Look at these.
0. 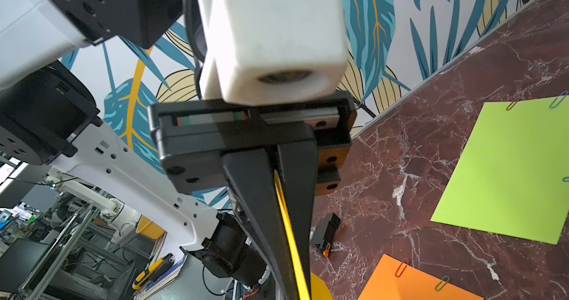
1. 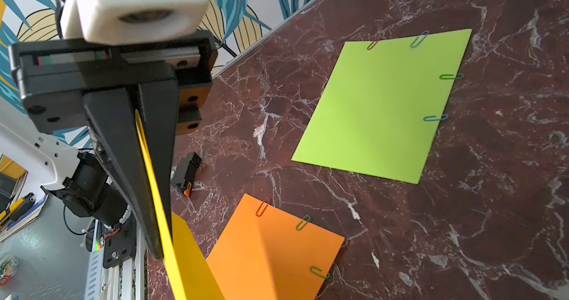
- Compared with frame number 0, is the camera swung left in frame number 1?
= no
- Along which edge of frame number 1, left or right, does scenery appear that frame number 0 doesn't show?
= right
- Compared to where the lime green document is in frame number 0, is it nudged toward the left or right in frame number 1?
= left
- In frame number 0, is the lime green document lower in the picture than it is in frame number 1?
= yes
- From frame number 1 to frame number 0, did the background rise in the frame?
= no
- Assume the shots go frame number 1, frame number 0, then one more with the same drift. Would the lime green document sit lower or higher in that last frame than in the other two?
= lower
